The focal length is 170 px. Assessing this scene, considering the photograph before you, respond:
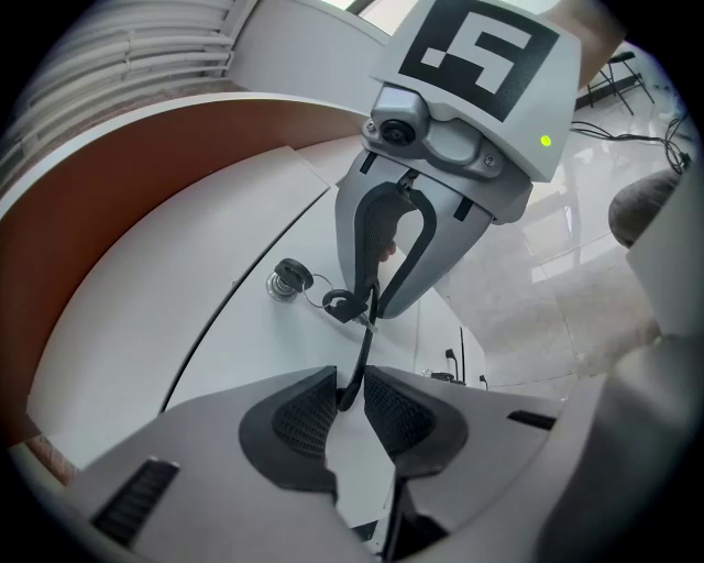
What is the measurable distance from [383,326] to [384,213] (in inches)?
4.32

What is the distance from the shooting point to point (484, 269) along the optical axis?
0.633m

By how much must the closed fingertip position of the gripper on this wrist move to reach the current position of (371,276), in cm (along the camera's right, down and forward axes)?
(0.8, -5.8, 2.9)

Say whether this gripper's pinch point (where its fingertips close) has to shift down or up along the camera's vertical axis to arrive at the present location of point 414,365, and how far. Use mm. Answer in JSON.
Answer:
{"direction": "down", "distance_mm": 44}

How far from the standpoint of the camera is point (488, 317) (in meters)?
0.508

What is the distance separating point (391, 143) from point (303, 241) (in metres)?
0.104

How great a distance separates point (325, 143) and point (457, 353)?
465 mm

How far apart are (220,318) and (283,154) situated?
0.183 metres

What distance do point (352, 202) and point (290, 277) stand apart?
0.074m

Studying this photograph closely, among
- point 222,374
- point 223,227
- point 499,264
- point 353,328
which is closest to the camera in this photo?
point 222,374

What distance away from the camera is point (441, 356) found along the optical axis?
224mm

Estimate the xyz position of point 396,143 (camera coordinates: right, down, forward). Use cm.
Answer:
(2.9, -9.2, 9.1)

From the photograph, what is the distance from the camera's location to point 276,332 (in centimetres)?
10.1

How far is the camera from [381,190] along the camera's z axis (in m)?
0.114

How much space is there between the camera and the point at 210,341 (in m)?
0.075

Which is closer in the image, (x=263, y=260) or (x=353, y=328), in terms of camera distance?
(x=263, y=260)

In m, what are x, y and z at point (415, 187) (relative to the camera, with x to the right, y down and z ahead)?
(0.044, -0.066, 0.104)

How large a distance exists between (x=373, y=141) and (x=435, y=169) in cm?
4.9

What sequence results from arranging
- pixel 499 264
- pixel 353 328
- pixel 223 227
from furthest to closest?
pixel 499 264, pixel 353 328, pixel 223 227

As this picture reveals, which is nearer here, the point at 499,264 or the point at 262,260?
the point at 262,260

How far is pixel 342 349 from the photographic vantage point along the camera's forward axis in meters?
0.128

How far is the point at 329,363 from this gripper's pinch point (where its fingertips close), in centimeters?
2.7

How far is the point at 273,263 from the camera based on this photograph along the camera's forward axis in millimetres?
118

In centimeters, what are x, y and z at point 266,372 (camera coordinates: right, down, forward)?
(-5.2, 5.5, 8.8)

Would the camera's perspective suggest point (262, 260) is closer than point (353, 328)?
Yes

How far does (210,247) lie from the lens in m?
0.087

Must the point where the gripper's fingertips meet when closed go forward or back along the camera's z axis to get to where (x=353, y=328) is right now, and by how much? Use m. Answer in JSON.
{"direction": "forward", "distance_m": 0.033}
